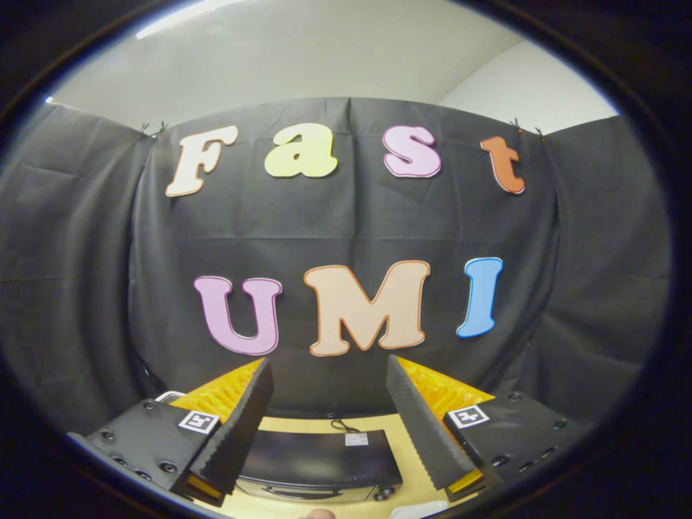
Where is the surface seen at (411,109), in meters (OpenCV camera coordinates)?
(0.248, -0.625, 0.669)

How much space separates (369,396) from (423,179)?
81.3cm

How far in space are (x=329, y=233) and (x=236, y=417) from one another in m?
0.604

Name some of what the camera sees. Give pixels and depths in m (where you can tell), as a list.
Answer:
- cable (342,425)
- food (320,513)
- wooden table (403,440): 0.499 m
- knob (380,496)
- black toaster oven (320,458)

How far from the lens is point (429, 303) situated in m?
0.660

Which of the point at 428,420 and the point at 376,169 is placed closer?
the point at 428,420

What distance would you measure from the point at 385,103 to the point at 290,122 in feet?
1.145

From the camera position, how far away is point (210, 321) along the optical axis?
64.8 centimetres

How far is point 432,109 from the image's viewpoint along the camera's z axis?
67.1cm

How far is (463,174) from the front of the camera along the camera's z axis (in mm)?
671

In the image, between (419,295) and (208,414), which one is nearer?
(208,414)

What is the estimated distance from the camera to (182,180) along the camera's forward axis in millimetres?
650

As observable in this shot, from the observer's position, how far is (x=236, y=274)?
646mm

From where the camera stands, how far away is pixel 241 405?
0.249 feet

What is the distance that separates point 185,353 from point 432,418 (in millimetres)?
894

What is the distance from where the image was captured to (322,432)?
0.553 m

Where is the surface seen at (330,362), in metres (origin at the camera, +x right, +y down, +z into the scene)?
(-0.044, 0.358, 0.650)
